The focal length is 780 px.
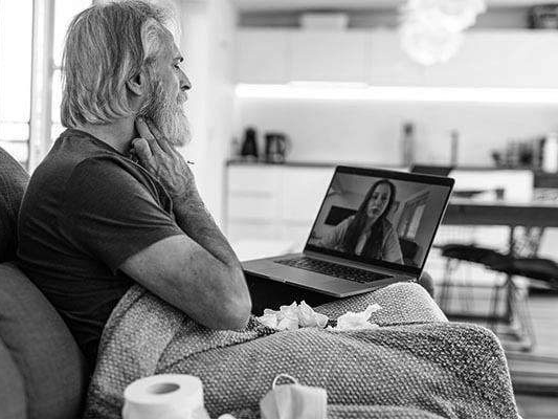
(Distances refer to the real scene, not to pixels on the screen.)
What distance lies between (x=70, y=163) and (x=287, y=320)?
584mm

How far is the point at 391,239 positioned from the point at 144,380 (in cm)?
125

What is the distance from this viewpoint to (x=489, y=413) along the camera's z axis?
140 centimetres

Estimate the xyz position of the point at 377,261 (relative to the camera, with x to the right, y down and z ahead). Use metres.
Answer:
(0.29, 0.15, 2.33)

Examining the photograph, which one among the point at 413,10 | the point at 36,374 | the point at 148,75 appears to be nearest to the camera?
the point at 36,374

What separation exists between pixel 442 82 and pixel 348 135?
3.28 ft

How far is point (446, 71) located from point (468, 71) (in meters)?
0.19

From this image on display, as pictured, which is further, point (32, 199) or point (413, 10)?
point (413, 10)

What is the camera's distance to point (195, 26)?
5.85m

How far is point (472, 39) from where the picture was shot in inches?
264

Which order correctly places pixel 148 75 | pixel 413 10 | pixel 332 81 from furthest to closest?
pixel 332 81 → pixel 413 10 → pixel 148 75

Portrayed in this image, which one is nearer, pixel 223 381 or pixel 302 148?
pixel 223 381

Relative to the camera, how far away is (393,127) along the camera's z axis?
718 cm

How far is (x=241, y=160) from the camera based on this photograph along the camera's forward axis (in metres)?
6.85

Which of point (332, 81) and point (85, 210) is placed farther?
point (332, 81)

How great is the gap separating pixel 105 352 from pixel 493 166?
5685mm

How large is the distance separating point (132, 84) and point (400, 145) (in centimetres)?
577

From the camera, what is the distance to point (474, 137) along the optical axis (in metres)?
7.09

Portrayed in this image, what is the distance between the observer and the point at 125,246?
53.5 inches

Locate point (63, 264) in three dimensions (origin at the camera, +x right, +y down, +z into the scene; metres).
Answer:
(-0.40, 0.10, 1.43)

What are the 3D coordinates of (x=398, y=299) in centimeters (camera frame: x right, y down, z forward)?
(30, 22, 196)

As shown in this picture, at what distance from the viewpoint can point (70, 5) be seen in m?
4.44

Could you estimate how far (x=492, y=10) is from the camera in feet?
23.2
